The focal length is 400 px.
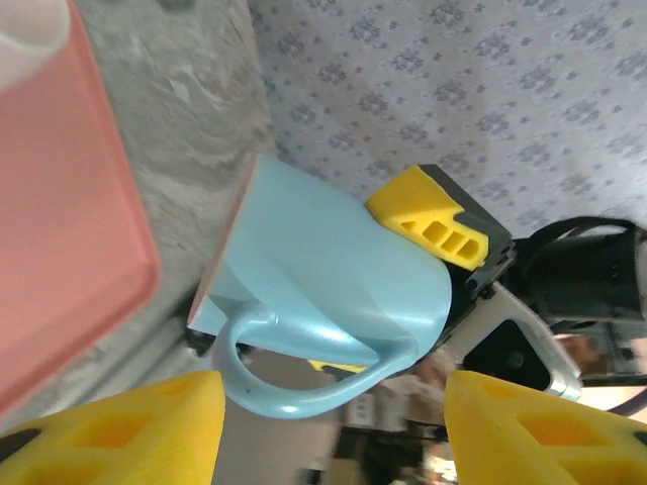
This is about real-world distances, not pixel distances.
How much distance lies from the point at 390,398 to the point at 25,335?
2.729ft

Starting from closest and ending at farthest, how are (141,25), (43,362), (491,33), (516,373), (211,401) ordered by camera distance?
(211,401) < (516,373) < (43,362) < (141,25) < (491,33)

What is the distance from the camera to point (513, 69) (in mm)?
612

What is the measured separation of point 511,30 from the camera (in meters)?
0.592

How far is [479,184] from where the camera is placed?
2.286 ft

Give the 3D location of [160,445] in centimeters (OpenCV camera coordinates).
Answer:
(-2.6, 3.2, 6.1)

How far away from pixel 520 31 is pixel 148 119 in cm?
54.4

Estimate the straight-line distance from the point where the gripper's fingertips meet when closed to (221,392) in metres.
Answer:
0.026

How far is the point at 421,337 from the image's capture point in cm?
17.1

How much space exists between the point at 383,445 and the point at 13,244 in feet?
9.463

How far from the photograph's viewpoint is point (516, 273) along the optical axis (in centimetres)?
27.0

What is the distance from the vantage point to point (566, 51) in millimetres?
585

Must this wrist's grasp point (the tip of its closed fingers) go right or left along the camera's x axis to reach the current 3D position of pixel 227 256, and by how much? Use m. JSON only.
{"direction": "left", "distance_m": 0.036}

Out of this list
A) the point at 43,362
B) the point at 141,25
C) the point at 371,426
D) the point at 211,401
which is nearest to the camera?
the point at 211,401

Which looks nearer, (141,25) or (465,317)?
(465,317)

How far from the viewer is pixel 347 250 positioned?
0.155 meters

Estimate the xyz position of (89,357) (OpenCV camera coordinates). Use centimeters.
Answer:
(-19.2, 9.1, 31.5)

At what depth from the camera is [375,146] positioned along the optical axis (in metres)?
0.712

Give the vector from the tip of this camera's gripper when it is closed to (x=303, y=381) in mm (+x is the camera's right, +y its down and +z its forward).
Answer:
(-48, 230, 666)

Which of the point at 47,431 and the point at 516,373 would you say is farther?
the point at 516,373

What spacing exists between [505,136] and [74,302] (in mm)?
643

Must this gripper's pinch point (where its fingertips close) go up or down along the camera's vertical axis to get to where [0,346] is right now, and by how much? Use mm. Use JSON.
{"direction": "down", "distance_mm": 31}

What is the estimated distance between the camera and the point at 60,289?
0.954 feet

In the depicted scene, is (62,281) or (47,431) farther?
(62,281)

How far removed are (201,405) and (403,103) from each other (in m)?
0.669

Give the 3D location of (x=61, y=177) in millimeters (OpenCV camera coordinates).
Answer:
(-201, -50, 296)

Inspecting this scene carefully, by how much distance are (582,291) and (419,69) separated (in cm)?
51.1
